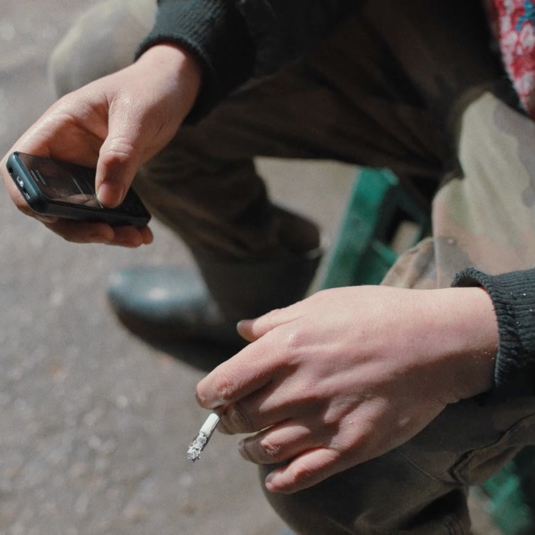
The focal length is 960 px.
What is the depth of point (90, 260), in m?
1.353
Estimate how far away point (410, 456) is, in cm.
76.9
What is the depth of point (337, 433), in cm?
72.0
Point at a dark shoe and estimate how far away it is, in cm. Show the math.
Location: (204, 309)
Opposite edges: (118, 318), (310, 280)
Size in pixels = √((310 − 118)² + (318 − 280)²) = 196 px
Physical size ≈ 25.0 cm
Depth = focal length × physical size ÷ size in pixels = 960 × 25.0 ÷ 196 = 122.4 cm
